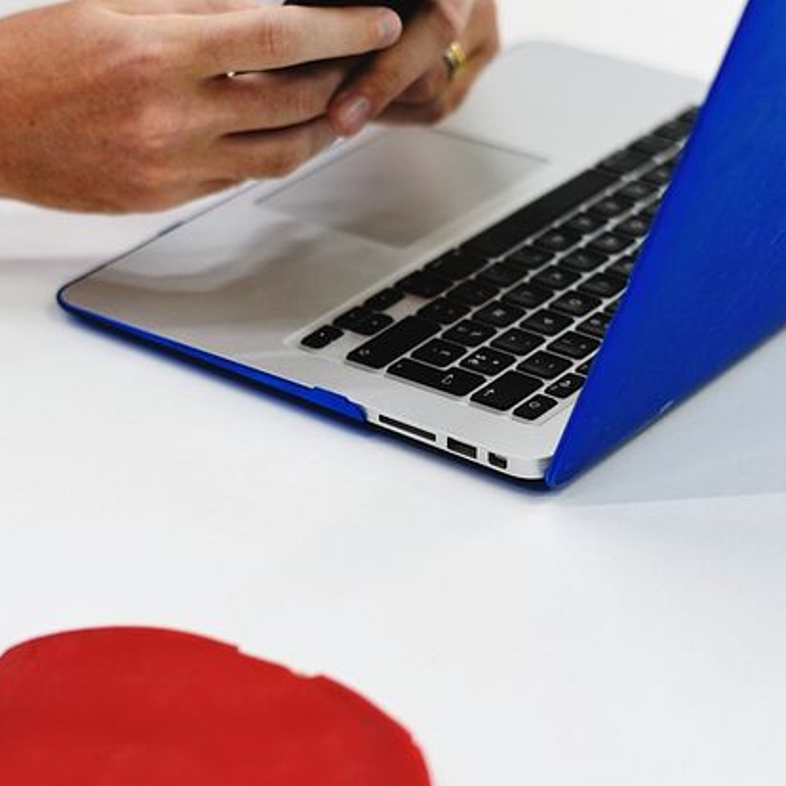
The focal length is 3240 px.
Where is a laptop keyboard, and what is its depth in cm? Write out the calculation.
Pixel: (518, 292)
Endpoints: (389, 375), (693, 124)
Size in the image = √((693 − 389)² + (375 − 124)²) = 394 px
Physical size ≈ 15.6 cm
Depth = focal length × physical size ÷ size in the image = 3240 × 15.6 ÷ 394 = 128.3 cm
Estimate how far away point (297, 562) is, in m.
1.15
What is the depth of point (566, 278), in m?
1.30
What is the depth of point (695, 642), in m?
1.11
